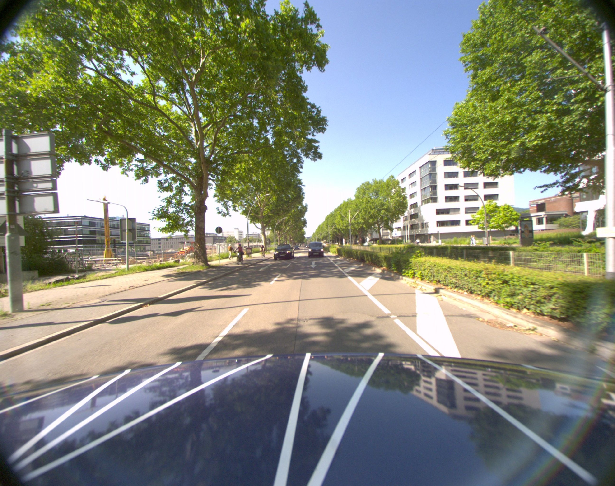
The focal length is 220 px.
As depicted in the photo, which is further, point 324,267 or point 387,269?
point 324,267

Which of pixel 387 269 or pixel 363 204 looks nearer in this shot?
pixel 387 269

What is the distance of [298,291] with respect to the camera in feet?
25.0

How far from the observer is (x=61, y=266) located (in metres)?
18.0

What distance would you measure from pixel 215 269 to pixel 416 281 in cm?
1291

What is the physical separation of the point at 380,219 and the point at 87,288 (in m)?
60.9

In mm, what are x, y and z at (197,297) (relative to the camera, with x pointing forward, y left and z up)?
(7768, 4011, -1862)

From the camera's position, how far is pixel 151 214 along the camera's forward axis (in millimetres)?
12988

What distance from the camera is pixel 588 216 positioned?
3153 cm

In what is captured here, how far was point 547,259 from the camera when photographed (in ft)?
33.4

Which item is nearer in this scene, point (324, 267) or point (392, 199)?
point (324, 267)

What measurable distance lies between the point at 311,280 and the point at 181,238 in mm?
10936

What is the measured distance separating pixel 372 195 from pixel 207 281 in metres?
62.9

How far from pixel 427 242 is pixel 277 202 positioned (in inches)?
1800

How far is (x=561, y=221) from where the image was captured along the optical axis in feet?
179

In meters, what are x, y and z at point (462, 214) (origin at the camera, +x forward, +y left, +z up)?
(58.38, -41.44, 8.42)

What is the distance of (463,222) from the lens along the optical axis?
192 ft

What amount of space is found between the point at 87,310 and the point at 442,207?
225 ft

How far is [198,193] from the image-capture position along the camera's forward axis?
1540 centimetres

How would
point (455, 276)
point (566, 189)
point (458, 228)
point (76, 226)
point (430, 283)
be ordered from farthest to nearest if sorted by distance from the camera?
1. point (458, 228)
2. point (566, 189)
3. point (76, 226)
4. point (430, 283)
5. point (455, 276)

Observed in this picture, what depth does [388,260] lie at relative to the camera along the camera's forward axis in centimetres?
1089

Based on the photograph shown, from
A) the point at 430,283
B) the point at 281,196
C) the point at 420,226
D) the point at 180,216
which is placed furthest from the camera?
the point at 420,226

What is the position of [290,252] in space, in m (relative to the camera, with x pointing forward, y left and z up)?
(23.28, 1.98, -0.81)
